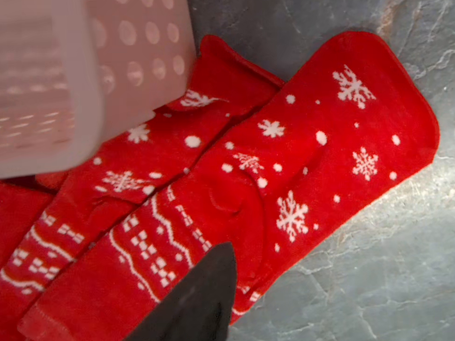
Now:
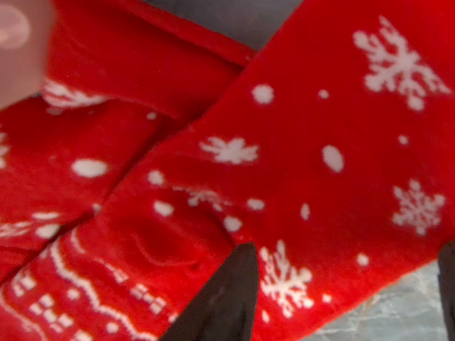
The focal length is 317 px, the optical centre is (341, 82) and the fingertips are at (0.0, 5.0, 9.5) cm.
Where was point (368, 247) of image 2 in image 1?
[339, 190]
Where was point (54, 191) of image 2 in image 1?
[170, 155]
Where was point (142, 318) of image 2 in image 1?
[197, 253]
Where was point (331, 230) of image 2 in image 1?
[319, 179]
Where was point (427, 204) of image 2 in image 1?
[369, 160]
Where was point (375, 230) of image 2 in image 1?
[343, 179]
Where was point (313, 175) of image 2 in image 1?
[310, 147]
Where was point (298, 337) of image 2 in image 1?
[297, 259]
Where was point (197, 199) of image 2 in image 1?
[244, 165]
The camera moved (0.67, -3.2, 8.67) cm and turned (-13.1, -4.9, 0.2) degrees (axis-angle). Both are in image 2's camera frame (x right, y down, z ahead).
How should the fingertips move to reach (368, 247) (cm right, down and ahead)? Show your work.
In image 1: (339, 190)
Lens distortion: small
Corrected for the turn = (339, 190) rotated by (13.1, 4.9, -0.2) degrees = (366, 114)
Disparity in y = 114 - 247 = -133 px
Pixels from centre = 114 - 82 = 32 px
Depth = (focal length * move down - pixels from centre * move ahead) / disparity = (317 * (-3.2) - 32 * 8.67) / (-133) = (-1014.4 - 277.44) / (-133) = -1291.84 / (-133) = 9.7 cm
Right of the camera ~ 0.8 cm
Down from the camera ~ 4.7 cm
Offset = (right, down, depth) - fingertips = (0.8, 4.7, 9.7) - (0.0, 5.0, 9.5) = (0.8, -0.3, 0.2) cm
Between the fingers? yes
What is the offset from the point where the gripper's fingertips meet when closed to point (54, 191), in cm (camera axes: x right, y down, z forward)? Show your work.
In image 1: (170, 155)
Lens distortion: small
Corrected for the turn = (170, 155) rotated by (13.1, 4.9, -0.2) degrees = (207, 80)
Disparity in x = 207 - 54 = 153 px
Pixels from centre = 207 - 341 = -134 px
Depth = (focal length * move right - pixels from centre * move ahead) / disparity = (317 * 0.67 - (-134) * 8.67) / 153 = (212.39 - (-1161.78)) / 153 = 1374.17 / 153 = 9.0 cm
Right of the camera ~ -8.1 cm
Down from the camera ~ 2.9 cm
Offset = (right, down, depth) - fingertips = (-8.1, 2.9, 9.0) - (0.0, 5.0, 9.5) = (-8.1, -2.1, -0.5) cm
Between the fingers? no
